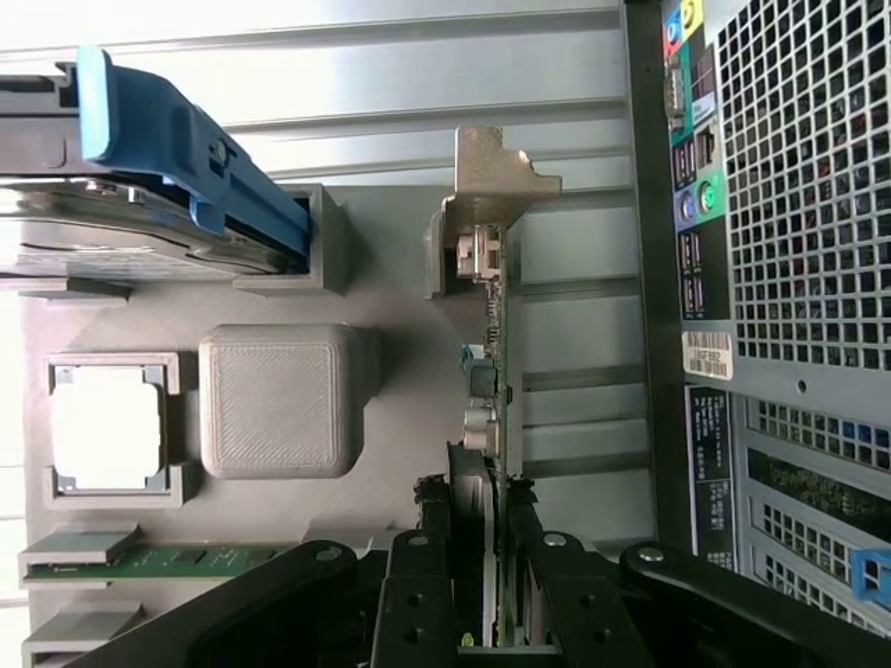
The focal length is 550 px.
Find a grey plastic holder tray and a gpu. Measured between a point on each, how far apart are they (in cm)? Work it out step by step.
Grey plastic holder tray: at (279, 404), depth ≈ 10.0 cm
Gpu: at (489, 365), depth ≈ 16.2 cm
Gap in the image plane ≈ 4.4 cm
Depth gap = 16.2 - 10.0 = 6.2 cm
Distance = √(gap in the image plane² + depth gap²) = √(4.4² + 6.2²) = 7.6 cm
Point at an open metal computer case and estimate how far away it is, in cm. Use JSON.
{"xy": [808, 209], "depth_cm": 14.9}
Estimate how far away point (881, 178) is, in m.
0.124
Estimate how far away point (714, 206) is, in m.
0.197
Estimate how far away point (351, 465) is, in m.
0.105
